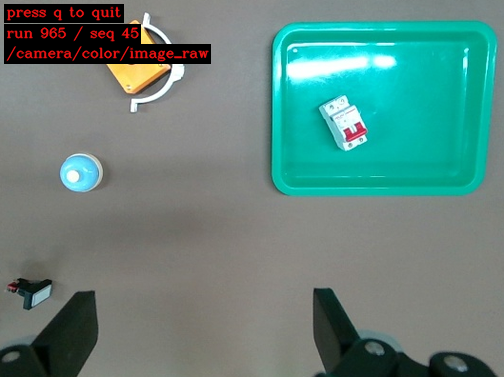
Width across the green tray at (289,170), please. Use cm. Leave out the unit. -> 33.2
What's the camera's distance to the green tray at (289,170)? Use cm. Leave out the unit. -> 60.1
